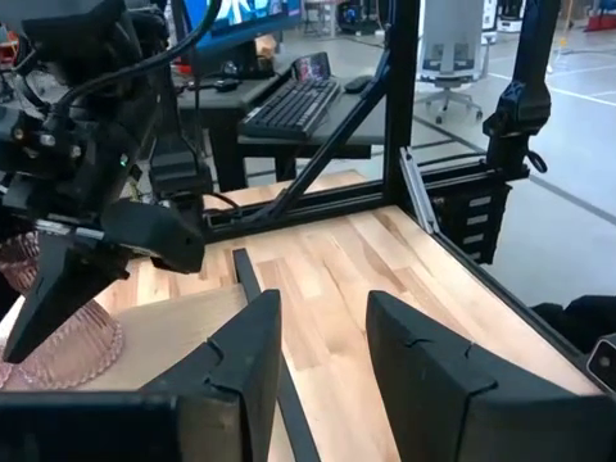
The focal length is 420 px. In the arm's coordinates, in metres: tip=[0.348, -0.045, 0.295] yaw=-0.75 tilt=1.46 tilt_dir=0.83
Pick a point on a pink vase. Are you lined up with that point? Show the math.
Pink vase: at (76, 353)
Going straight down, the gripper lands: below the image
Offset right in the image ≈ -0.178 m
Offset up in the image ≈ 0.141 m
Image right, in the arm's axes = (cos(yaw), sin(yaw)) = (cos(-0.75), sin(-0.75)) = (0.732, -0.682)
Image up, in the arm's axes = (-sin(yaw), cos(yaw)) = (0.682, 0.732)
Move = offset right · image right + offset up · image up = -0.178 · (0.732, -0.682) + 0.141 · (0.682, 0.732) = (-0.034, 0.225) m
Target = tip + move = (0.348, -0.045) + (-0.034, 0.225) = (0.314, 0.180) m
Distance to move = √((-0.034)² + 0.225²) = 0.228 m
Lined up (within 0.02 m)? 0.228 ≥ 0.02, so no
